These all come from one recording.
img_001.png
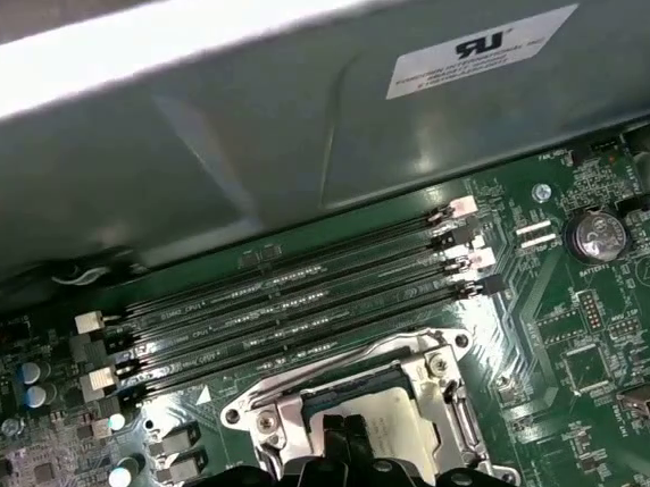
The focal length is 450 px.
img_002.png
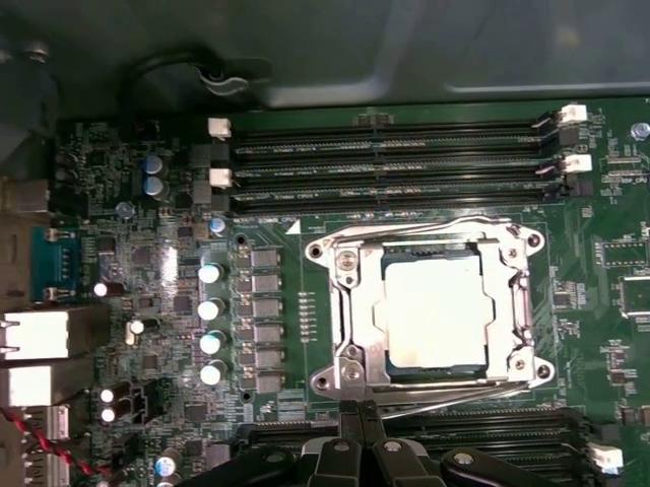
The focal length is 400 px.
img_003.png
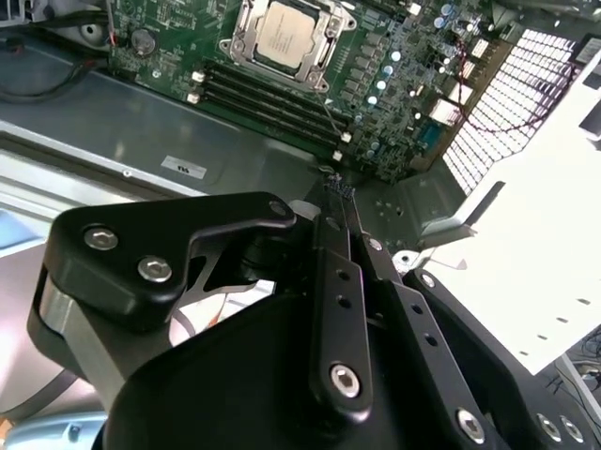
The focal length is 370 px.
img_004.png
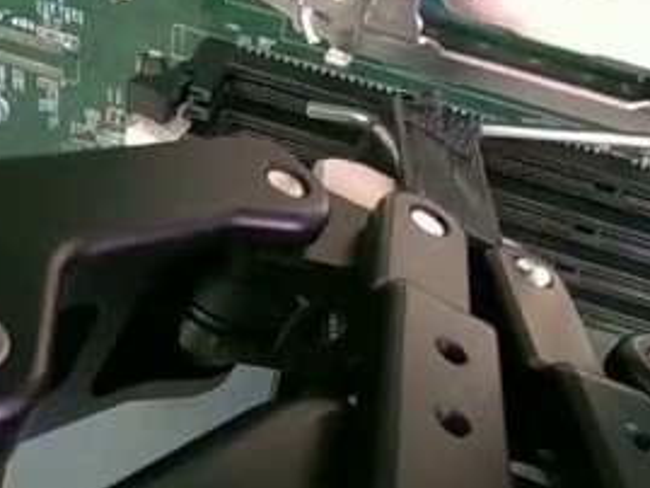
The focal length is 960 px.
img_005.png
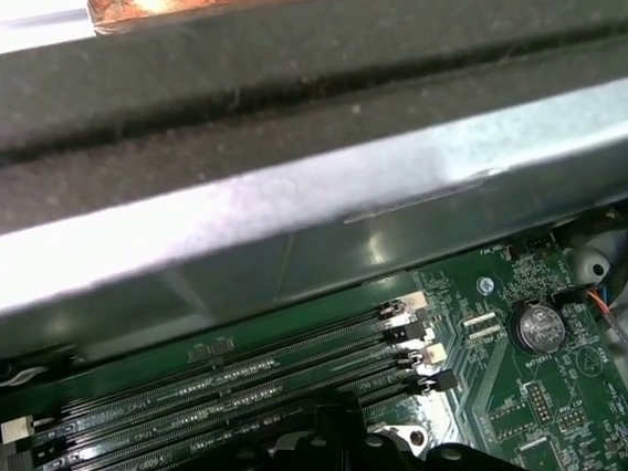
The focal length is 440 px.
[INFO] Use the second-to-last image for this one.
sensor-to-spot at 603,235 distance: 17.4 centimeters.
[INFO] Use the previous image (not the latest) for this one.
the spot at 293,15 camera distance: 15.8 centimeters.
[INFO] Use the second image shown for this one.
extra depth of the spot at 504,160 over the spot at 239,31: 4.6 centimeters.
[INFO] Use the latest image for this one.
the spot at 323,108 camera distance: 3.4 centimeters.
